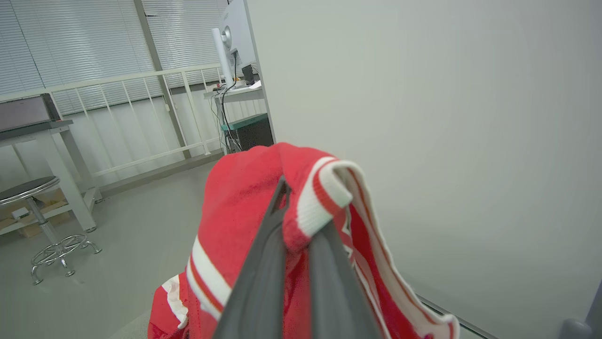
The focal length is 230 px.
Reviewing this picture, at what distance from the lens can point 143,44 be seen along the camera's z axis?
181.8 cm

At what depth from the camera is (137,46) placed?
1.799 metres

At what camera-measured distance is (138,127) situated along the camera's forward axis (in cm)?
192.6

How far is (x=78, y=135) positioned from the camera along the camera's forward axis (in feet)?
5.696

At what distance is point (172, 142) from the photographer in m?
2.082

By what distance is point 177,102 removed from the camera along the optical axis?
6.645 feet

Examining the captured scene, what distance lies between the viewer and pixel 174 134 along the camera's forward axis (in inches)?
81.78
